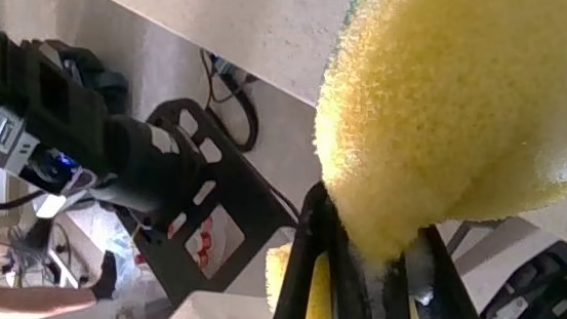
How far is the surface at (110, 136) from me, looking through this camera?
Approximately 0.59 m.
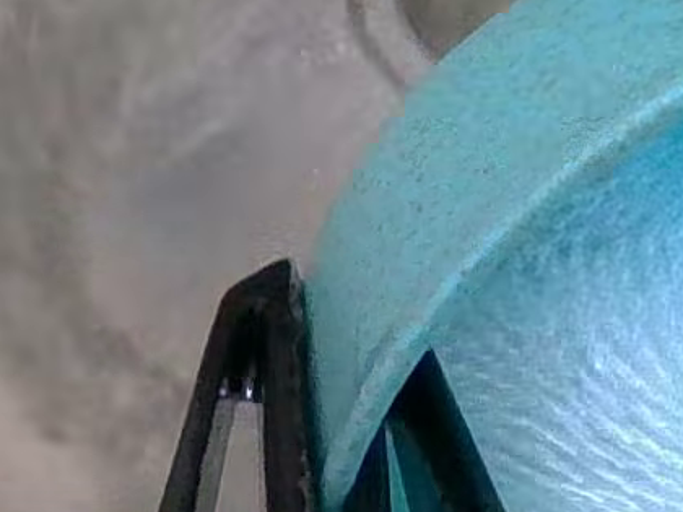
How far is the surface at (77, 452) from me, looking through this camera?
Approximately 0.37 m.
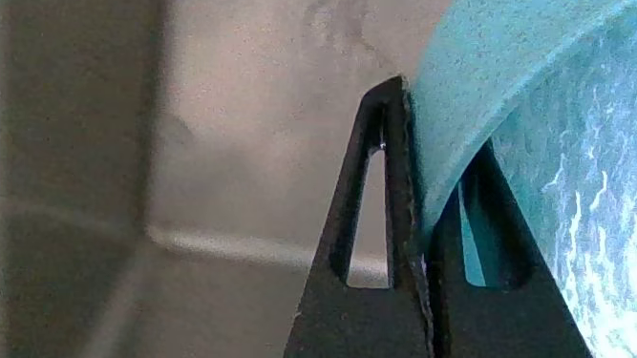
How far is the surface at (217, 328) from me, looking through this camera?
Approximately 0.39 m.
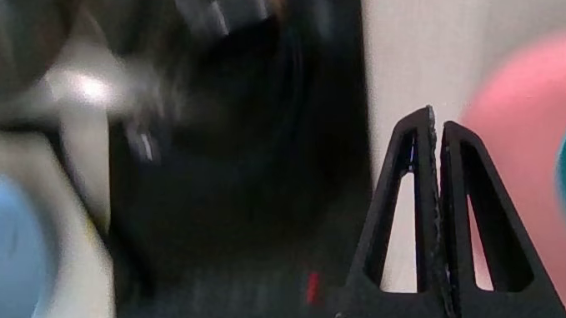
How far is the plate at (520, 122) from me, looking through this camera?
Approximately 0.38 m.
